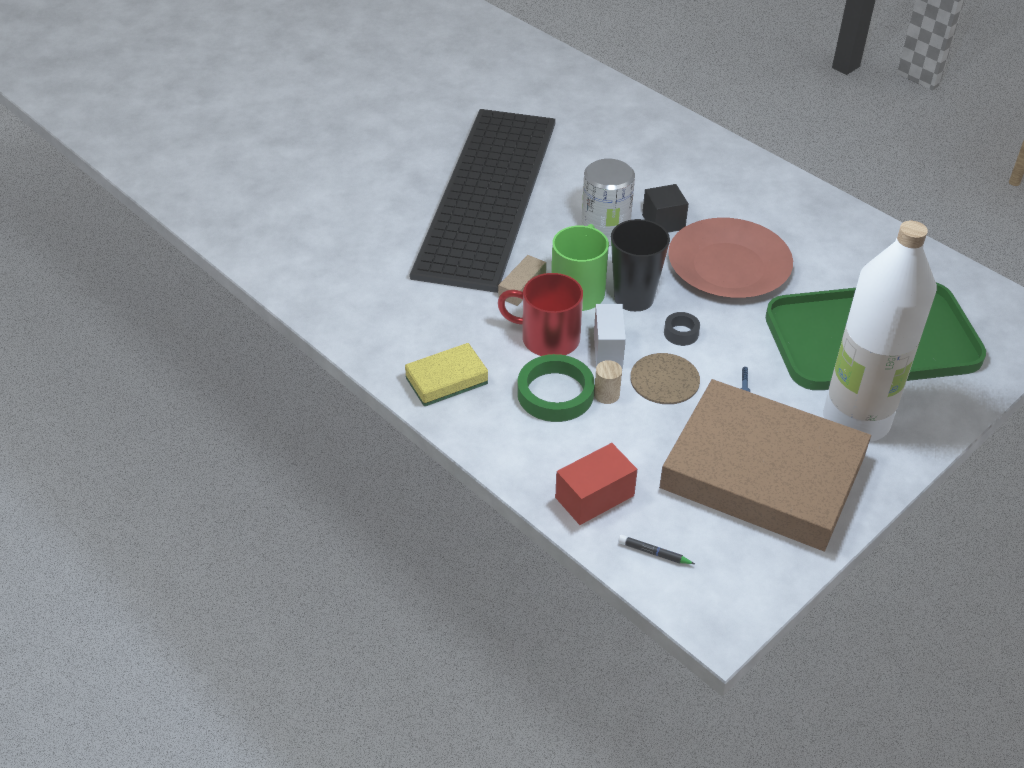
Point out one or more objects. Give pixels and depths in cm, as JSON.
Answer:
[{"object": "cup", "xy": [637, 270], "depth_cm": 169.5}, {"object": "pen", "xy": [653, 550], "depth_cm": 145.9}]

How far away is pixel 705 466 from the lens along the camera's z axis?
1507 millimetres

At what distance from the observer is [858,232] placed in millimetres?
1889

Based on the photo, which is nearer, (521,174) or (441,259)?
(441,259)

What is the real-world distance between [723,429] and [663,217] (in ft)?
1.43

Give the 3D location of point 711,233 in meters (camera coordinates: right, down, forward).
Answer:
(0.299, -0.225, 1.867)

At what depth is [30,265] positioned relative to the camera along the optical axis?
113.77 inches

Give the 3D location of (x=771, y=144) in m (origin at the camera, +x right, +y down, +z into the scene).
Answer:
(0.675, -0.623, 3.245)

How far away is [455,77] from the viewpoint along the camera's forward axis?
7.158 feet

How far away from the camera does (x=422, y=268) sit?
5.898 ft

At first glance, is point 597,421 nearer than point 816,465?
No

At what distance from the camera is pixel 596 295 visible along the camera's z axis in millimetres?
1752

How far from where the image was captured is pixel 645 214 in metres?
1.90

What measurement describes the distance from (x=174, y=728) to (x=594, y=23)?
241.9 centimetres

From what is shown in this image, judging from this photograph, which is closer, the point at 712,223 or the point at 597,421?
the point at 597,421

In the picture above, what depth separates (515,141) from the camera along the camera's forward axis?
79.63 inches

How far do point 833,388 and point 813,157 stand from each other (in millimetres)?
1772

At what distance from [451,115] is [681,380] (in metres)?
0.71
